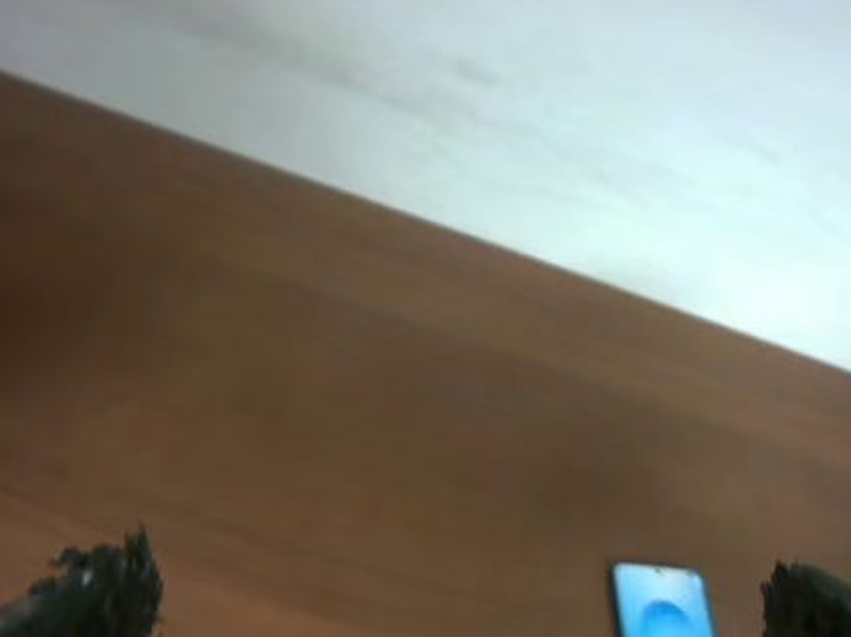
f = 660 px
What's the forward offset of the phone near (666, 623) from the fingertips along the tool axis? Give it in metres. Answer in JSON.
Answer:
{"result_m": 0.274}
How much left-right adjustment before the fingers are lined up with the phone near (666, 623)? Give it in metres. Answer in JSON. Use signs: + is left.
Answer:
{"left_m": -0.138}
